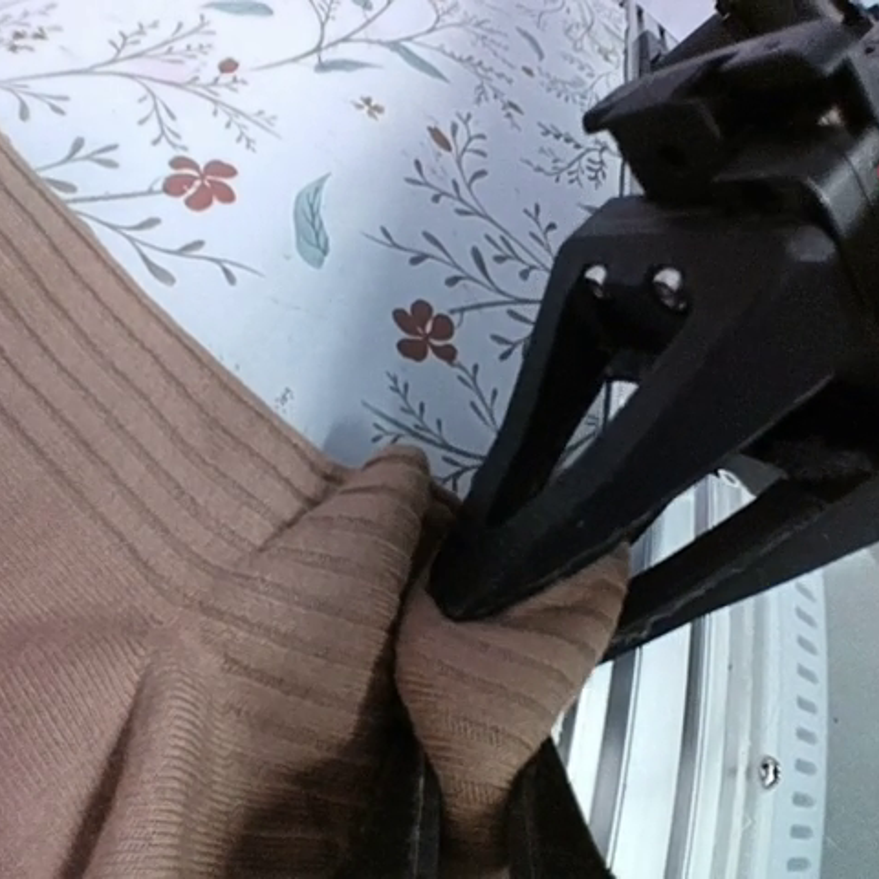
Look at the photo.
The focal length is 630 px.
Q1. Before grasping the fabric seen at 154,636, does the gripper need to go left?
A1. yes

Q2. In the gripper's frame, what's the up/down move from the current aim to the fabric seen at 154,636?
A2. 27 mm up

